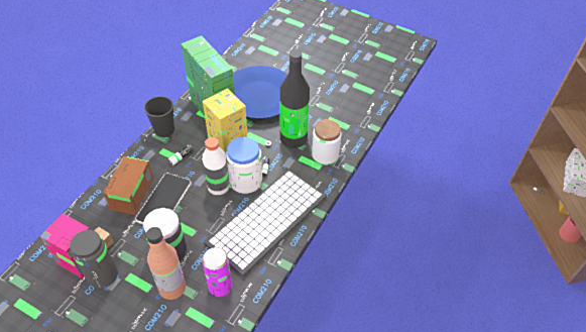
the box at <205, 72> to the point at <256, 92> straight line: 1 ft
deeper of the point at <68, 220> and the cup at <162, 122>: the cup at <162, 122>
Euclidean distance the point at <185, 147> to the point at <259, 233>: 1 ft
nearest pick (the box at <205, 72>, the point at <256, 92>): the box at <205, 72>
